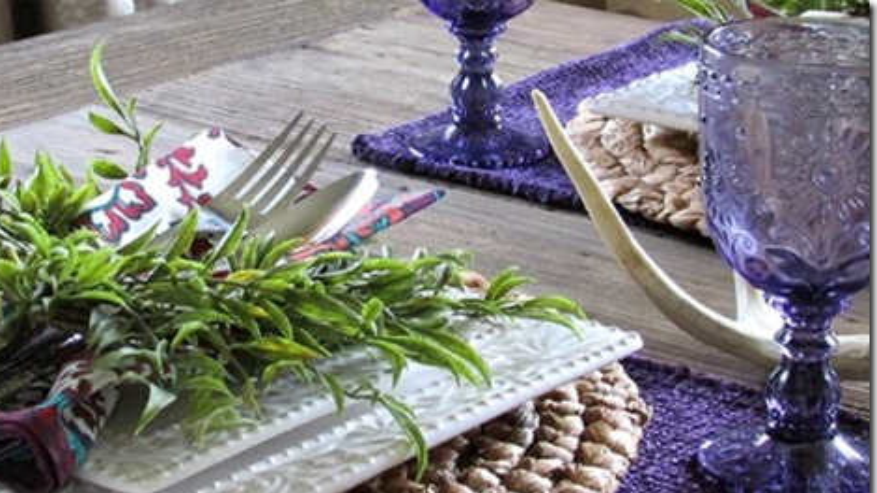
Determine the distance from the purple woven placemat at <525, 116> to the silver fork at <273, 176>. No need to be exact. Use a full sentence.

The direct distance between the purple woven placemat at <525, 116> and the silver fork at <273, 176> works out to 41 cm.

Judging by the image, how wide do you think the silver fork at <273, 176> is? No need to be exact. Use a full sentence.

The breadth of the silver fork at <273, 176> is about 3 cm.

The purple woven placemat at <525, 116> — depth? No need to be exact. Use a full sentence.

The camera's distance to the purple woven placemat at <525, 116> comes out to 184 cm.

